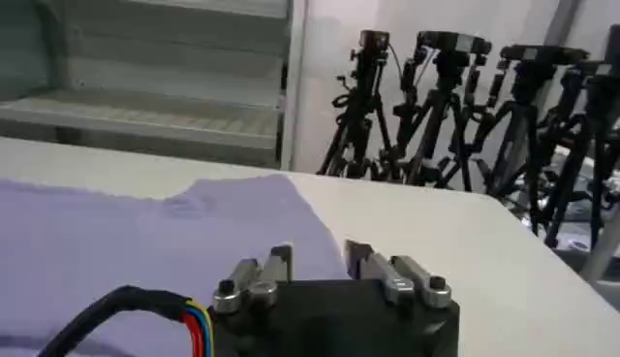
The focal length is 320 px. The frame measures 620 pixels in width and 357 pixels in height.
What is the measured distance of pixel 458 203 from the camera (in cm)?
55.4

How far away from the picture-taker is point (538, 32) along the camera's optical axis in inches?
54.67

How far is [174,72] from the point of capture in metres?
1.252

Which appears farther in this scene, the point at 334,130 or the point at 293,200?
the point at 334,130

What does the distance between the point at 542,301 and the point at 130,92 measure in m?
1.433

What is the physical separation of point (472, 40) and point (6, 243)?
1180mm

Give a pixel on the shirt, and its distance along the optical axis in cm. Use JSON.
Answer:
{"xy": [116, 233], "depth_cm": 36.9}

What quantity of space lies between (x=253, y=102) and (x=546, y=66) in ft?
3.330

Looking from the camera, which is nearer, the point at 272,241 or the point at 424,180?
the point at 272,241

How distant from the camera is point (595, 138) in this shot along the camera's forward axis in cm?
103.9

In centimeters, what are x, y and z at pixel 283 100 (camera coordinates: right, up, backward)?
(-8.0, 22.0, -84.1)

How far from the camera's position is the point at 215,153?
1.325 metres

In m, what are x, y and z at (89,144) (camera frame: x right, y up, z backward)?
(-0.930, 0.168, -1.316)

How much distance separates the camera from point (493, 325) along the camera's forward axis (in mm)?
309

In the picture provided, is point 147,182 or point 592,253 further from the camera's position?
point 592,253

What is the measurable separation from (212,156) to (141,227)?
3.241 ft

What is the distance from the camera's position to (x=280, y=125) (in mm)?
847

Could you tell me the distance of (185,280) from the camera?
314 millimetres
